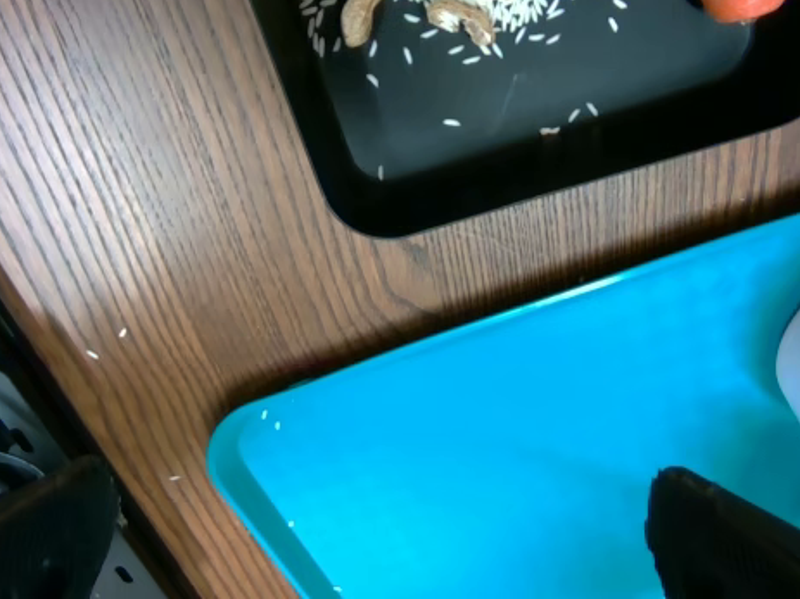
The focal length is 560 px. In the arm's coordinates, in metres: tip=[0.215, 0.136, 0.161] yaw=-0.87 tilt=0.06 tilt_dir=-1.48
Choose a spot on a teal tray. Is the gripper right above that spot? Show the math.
Teal tray: pixel (438, 475)
Spot straight below the gripper: (365, 190)
Error right in the picture ≈ 0.043 m
Error up in the picture ≈ -0.177 m
Picture right, in the arm's axes = (cos(yaw), sin(yaw)) = (cos(-0.87), sin(-0.87)) = (0.645, -0.764)
Picture up, in the arm's axes = (-sin(yaw), cos(yaw)) = (0.764, 0.645)
Move = error right * picture right + error up * picture up = 0.043 * (0.645, -0.764) + (-0.177) * (0.764, 0.645) = (-0.107, -0.147) m
New position = tip + move = (0.215, 0.136) + (-0.107, -0.147) = (0.108, -0.011) m
Distance to move = sqrt((-0.107)^2 + (-0.147)^2) = 0.182 m
Lined up (within 0.02 m)? 0.182 >= 0.02, so no
